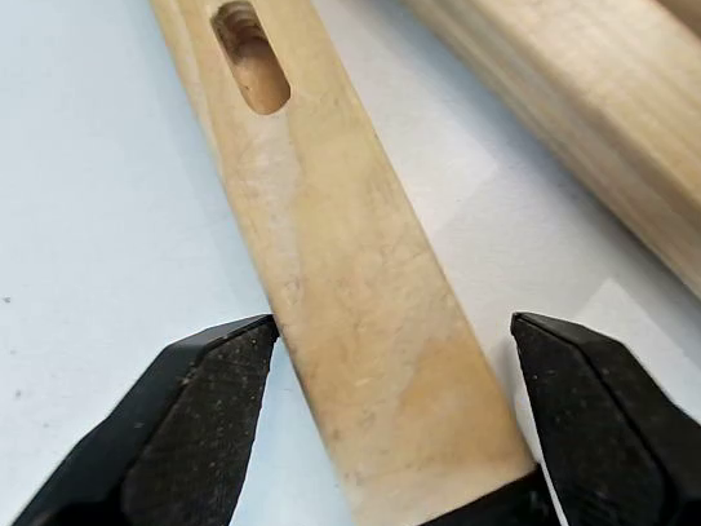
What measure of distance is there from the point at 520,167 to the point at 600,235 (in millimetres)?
31

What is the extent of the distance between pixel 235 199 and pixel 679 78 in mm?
111

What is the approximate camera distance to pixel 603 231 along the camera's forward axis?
0.358 feet

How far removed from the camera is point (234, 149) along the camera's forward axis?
0.105 meters

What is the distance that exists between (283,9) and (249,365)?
0.308 feet

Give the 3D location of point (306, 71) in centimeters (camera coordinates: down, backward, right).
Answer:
(-4.9, -10.6, -1.1)

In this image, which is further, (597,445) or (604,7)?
(604,7)

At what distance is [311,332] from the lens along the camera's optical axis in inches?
3.49

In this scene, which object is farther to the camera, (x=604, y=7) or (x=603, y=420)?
(x=604, y=7)

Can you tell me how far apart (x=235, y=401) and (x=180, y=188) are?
0.075 m

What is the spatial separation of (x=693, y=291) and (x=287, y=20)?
0.425ft

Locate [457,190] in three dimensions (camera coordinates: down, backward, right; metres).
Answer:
(-0.021, -0.117, 0.032)

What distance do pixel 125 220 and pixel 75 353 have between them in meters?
0.039

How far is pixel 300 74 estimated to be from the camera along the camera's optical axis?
10.7 cm

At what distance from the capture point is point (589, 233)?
0.108 metres

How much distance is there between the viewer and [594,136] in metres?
0.098

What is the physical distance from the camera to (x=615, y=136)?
0.092 meters

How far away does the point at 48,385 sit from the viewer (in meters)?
0.108

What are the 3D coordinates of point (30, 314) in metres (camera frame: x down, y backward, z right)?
(0.015, -0.114, -0.088)

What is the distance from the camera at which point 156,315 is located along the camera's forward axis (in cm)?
11.2
